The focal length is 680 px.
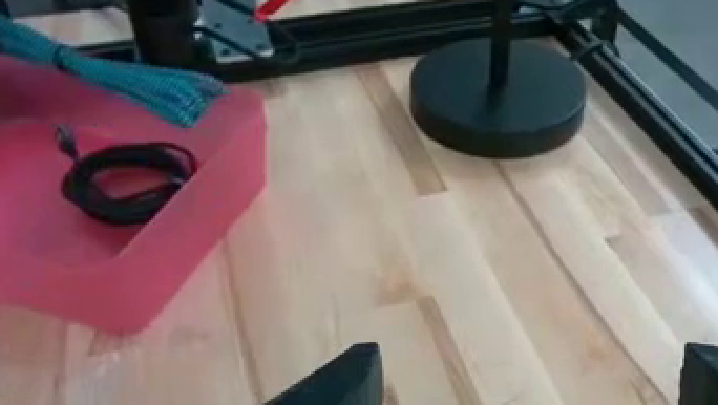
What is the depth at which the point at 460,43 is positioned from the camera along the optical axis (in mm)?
645

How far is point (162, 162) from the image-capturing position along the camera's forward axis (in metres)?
0.543

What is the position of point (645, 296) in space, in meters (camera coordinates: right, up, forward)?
(0.190, -0.062, 0.428)

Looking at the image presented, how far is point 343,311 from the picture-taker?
443 millimetres

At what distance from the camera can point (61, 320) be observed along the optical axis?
45.5 cm

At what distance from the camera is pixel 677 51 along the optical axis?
246.2 centimetres

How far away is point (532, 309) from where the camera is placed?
1.411ft

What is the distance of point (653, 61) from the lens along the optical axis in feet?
7.881

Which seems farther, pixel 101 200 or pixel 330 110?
pixel 330 110

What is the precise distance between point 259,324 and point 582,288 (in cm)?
21.2

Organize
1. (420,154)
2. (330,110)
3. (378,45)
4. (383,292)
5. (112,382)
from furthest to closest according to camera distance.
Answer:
(378,45) > (330,110) > (420,154) > (383,292) > (112,382)

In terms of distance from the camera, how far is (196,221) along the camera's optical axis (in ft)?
1.516

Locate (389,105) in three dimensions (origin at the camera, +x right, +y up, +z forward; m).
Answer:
(0.030, 0.085, 0.621)

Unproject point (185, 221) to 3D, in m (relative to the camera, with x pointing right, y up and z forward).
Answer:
(-0.104, -0.013, 0.448)

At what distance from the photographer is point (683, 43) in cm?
250.5

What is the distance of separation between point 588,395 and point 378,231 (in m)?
0.192

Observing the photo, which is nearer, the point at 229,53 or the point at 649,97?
the point at 649,97

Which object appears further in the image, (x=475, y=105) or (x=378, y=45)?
(x=378, y=45)

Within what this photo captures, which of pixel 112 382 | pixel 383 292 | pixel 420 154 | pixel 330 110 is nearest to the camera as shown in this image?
pixel 112 382

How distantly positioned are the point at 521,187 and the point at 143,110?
0.297 m

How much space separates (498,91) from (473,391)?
0.287 meters

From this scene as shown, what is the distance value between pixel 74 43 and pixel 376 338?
46.7 centimetres

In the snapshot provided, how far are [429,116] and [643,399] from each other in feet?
0.962
